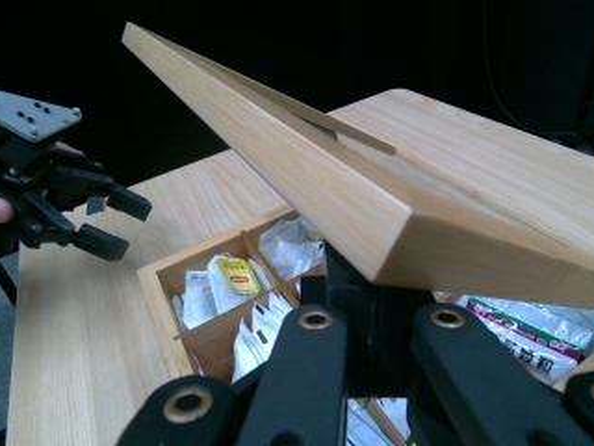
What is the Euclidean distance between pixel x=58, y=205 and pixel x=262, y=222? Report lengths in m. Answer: It comes to 0.223 meters.
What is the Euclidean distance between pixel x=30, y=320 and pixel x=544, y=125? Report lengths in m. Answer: It comes to 1.912 meters.
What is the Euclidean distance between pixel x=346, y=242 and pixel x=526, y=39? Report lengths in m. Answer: It comes to 1.907 meters.
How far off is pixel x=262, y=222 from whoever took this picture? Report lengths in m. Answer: The depth is 0.315 meters.
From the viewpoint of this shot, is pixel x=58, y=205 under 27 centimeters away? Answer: No.
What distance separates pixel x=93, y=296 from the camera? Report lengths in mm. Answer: The camera is 394 millimeters from pixel x=93, y=296.
